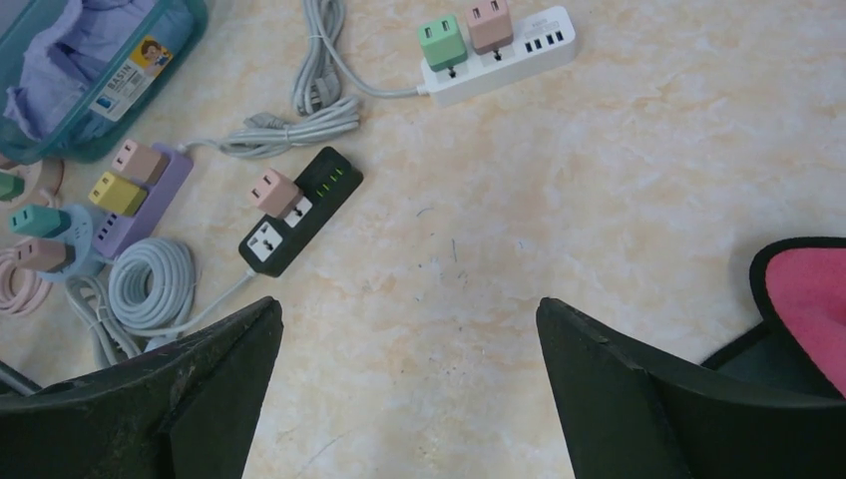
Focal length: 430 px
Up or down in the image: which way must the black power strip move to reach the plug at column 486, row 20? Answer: up
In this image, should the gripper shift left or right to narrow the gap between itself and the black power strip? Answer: left
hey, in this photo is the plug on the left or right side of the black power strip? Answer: right
